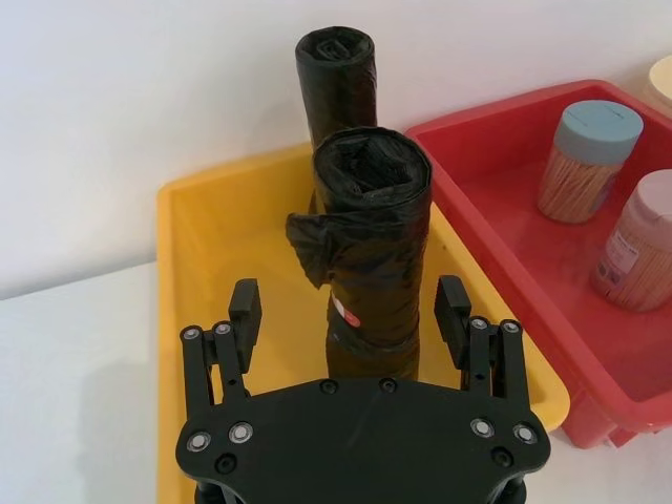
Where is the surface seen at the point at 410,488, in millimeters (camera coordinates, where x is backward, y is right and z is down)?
(-93, 17, 53)

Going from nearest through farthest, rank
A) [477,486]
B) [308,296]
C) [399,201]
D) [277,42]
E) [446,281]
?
[477,486]
[399,201]
[446,281]
[277,42]
[308,296]

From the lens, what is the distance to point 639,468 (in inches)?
8.71

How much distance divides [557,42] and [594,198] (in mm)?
125

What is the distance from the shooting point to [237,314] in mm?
158

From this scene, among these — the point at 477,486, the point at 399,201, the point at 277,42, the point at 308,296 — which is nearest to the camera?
the point at 477,486

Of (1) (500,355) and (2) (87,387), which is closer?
(1) (500,355)

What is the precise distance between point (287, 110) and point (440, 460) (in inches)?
10.66

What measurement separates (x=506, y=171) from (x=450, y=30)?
14.2 cm

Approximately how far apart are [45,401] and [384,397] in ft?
0.929

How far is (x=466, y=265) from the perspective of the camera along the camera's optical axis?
23.2 centimetres

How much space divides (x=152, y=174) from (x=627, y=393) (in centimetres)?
35.8

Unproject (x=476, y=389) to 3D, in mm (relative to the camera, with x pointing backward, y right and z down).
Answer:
(-130, 45, 43)

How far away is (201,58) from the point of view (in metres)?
0.269

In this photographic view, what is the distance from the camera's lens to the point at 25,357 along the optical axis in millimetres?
310

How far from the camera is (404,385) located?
117 millimetres

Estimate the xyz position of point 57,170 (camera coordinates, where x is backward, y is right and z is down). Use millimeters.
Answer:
(-300, -204, -61)

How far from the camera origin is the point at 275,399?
0.114m

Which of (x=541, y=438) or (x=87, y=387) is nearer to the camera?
(x=541, y=438)

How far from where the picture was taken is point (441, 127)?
1.064ft

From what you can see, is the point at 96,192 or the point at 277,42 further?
the point at 96,192

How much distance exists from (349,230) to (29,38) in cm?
24.1

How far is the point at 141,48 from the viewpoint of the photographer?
10.10 inches
